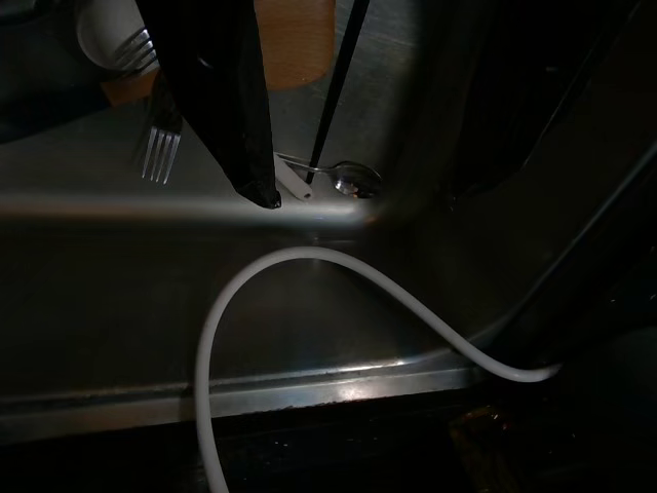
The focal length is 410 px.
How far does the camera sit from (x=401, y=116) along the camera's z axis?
0.406 meters

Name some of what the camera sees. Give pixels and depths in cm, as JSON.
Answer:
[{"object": "fork", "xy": [158, 148], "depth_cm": 35.8}]

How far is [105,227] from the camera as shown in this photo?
37.7cm

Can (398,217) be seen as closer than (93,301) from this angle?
No

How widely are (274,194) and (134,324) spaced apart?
268 millimetres

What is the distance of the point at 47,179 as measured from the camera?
354mm

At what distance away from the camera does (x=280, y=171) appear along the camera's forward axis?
405 mm

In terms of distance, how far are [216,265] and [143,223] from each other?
82mm

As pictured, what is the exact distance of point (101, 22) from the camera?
0.876ft

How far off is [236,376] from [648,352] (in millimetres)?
326

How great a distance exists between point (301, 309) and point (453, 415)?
18.2 cm

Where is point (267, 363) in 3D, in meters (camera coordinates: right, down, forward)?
(-0.050, 0.090, 0.333)

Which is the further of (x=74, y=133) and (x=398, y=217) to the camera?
(x=398, y=217)

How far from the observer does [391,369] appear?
1.158 feet

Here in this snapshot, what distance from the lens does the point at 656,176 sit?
247 millimetres

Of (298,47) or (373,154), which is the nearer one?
(298,47)

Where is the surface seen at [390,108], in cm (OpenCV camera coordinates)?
(6.1, -14.2, 39.9)

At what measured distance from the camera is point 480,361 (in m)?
0.344
